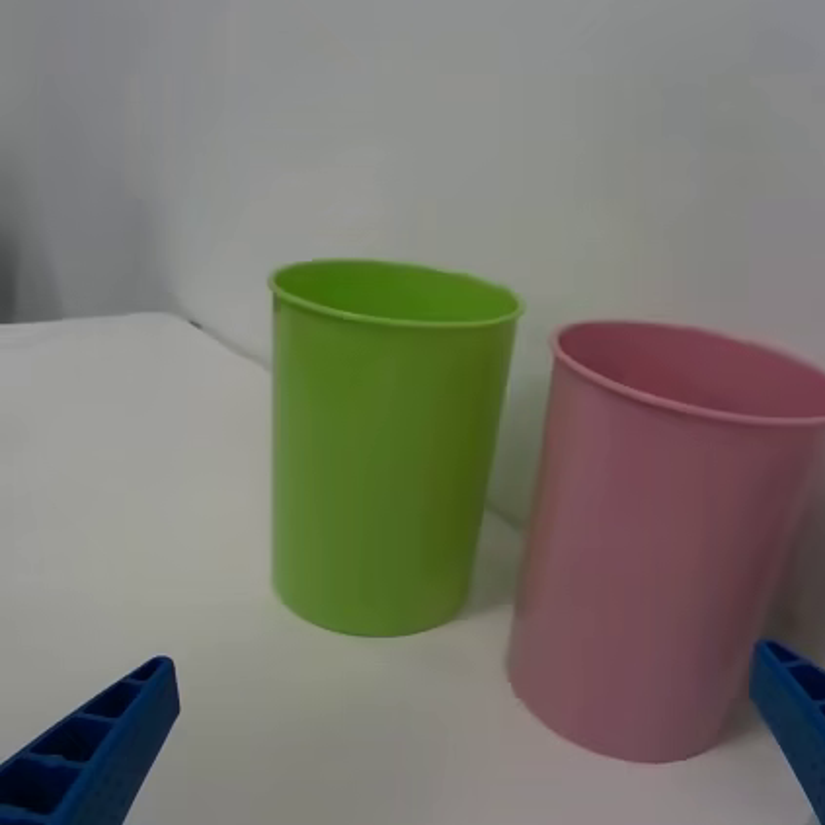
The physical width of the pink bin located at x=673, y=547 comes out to 14.4 cm.
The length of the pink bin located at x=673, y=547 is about 26.5 cm.
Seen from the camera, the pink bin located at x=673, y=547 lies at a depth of 38.6 cm.
